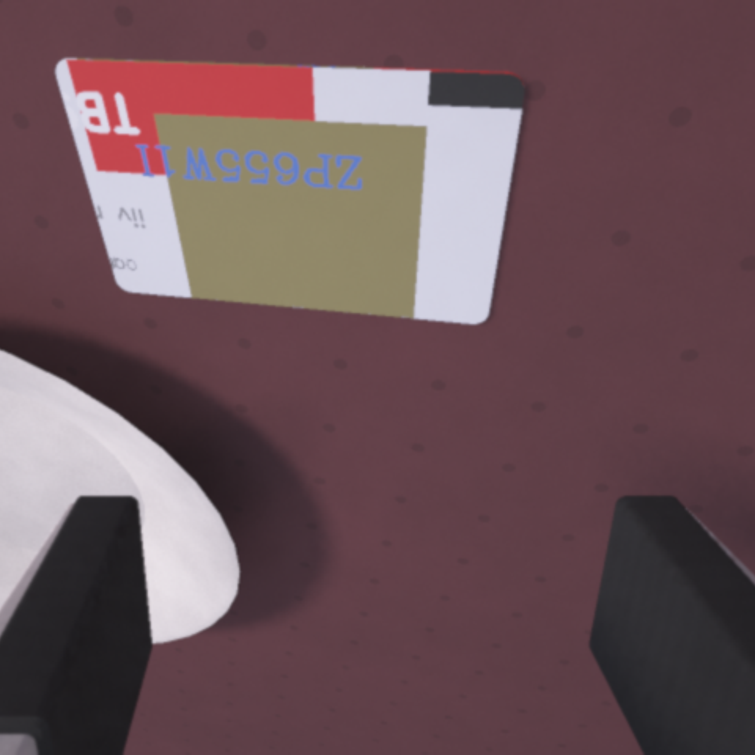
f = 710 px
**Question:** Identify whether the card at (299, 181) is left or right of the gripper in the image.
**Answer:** left

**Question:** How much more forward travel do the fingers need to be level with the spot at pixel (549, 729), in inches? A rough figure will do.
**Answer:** 5

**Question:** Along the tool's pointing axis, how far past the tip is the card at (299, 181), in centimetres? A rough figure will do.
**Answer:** 6

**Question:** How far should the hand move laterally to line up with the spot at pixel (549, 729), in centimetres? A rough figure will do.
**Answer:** right: 9

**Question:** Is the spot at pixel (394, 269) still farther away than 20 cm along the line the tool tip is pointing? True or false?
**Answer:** False

